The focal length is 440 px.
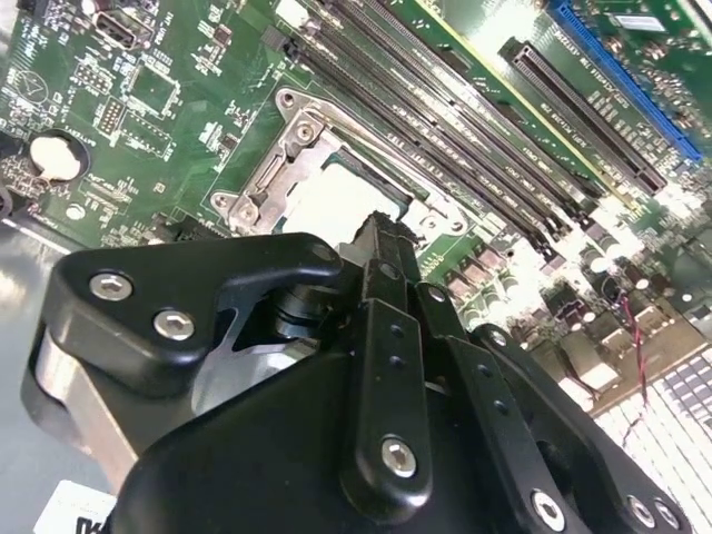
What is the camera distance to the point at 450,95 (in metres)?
0.17

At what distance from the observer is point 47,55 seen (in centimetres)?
16.9

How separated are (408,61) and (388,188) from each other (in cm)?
5.1

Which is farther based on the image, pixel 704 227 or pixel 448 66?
pixel 704 227

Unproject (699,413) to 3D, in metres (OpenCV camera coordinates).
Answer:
(0.149, 0.064, 0.188)

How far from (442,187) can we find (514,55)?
0.06 metres

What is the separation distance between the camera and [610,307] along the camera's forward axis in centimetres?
23.0

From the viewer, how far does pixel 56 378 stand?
0.07 meters

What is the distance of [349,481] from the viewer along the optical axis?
2.37 inches

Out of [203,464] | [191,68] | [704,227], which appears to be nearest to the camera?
[203,464]

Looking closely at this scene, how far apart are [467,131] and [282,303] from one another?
118 millimetres

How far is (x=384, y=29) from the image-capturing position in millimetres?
159

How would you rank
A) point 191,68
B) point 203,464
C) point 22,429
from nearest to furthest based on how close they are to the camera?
point 203,464
point 22,429
point 191,68

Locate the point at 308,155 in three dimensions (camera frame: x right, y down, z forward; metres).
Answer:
(-0.019, -0.045, 0.183)

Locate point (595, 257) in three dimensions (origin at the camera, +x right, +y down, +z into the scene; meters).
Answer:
(0.114, -0.004, 0.208)

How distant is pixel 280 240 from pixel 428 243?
0.12 meters

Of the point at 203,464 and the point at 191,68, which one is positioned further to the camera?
the point at 191,68

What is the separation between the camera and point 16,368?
0.16 meters

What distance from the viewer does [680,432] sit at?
192 millimetres

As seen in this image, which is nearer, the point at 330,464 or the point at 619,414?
the point at 330,464

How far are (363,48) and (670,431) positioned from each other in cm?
21.0

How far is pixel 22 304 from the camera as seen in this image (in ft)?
0.58

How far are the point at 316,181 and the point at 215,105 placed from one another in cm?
5.1
